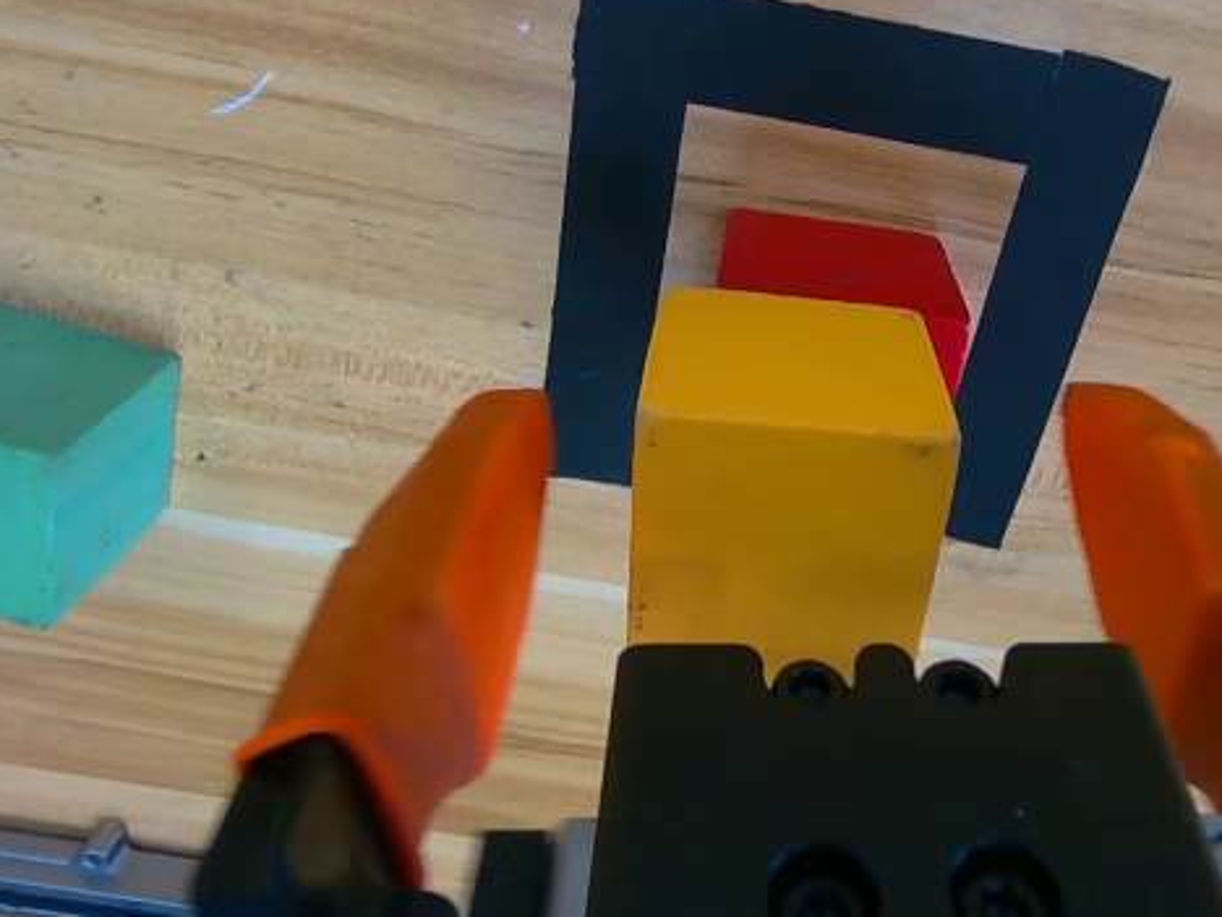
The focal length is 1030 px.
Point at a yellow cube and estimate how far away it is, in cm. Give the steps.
Position in the image: (800, 432)
Edge pixels: (634, 470), (949, 504)
Span in the image = √((949 - 634)² + (504 - 470)²) = 317 px
True span ≈ 3.7 cm
Depth = focal length × true span / span in the image = 1030 × 3.7 / 317 = 12.0 cm
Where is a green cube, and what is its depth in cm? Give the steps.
Position in the image: (50, 408)
Edge pixels: (56, 322), (56, 620)
Span in the image = 620 - 322 = 298 px
True span ≈ 5.8 cm
Depth = focal length × true span / span in the image = 1030 × 5.8 / 298 = 20.0 cm
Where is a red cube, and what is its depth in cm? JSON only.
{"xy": [776, 252], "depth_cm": 17.6}
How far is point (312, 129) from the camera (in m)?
0.19
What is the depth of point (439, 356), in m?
0.21
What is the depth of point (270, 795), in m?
0.08
